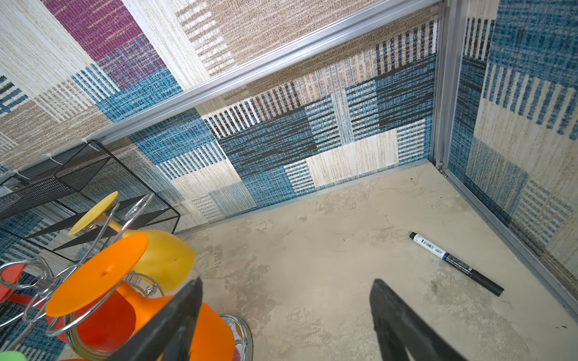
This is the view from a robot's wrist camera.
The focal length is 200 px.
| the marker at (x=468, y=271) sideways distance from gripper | 31.5 centimeters right |
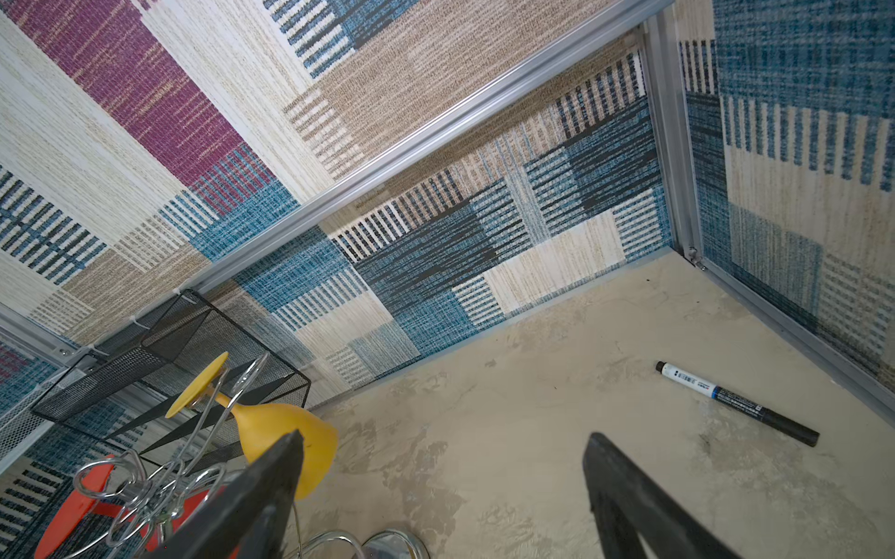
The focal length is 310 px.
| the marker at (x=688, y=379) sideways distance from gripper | 30.8 centimeters right |
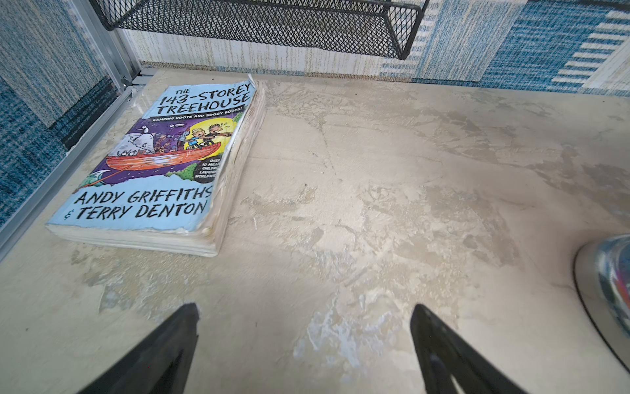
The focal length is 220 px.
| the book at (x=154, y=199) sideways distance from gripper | 11.4 centimeters left |
